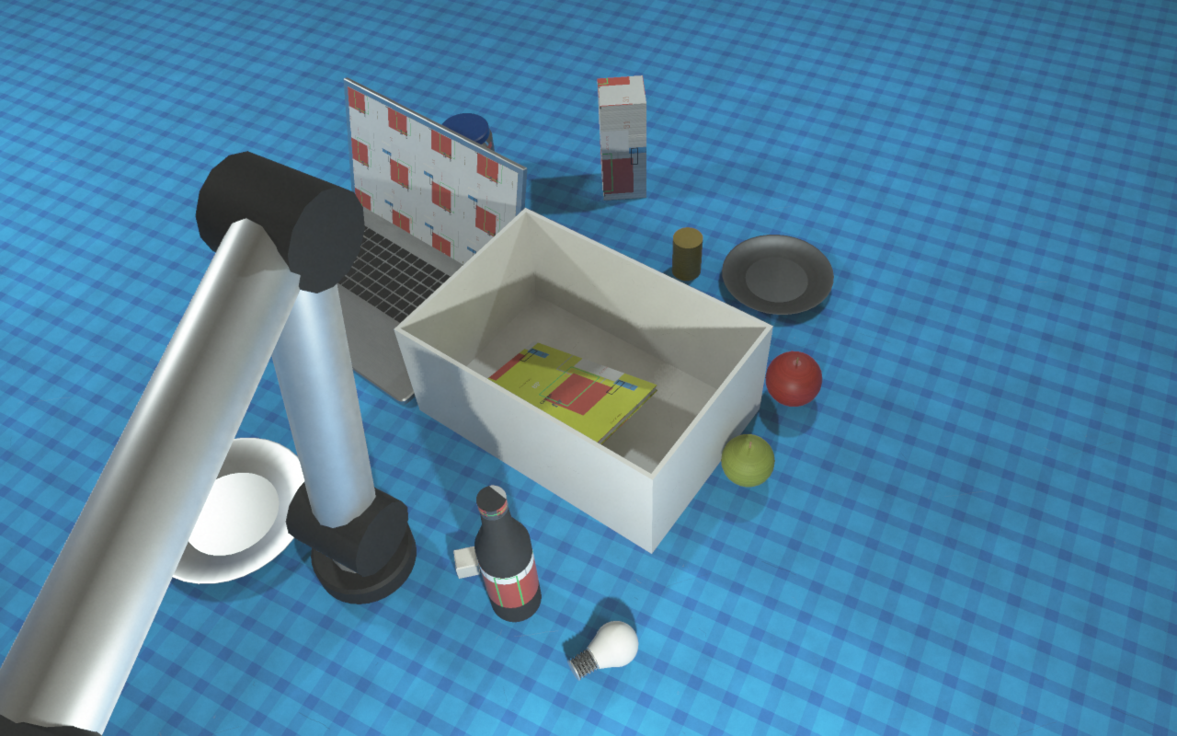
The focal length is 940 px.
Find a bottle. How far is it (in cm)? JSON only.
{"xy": [506, 558], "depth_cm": 98.0}
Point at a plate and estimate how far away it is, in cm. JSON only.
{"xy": [778, 274], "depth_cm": 140.8}
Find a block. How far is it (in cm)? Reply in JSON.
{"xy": [466, 562], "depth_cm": 111.6}
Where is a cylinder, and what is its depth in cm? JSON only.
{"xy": [687, 254], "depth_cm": 137.0}
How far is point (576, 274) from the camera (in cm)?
130.4
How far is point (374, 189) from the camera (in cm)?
147.9
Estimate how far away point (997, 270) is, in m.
1.399
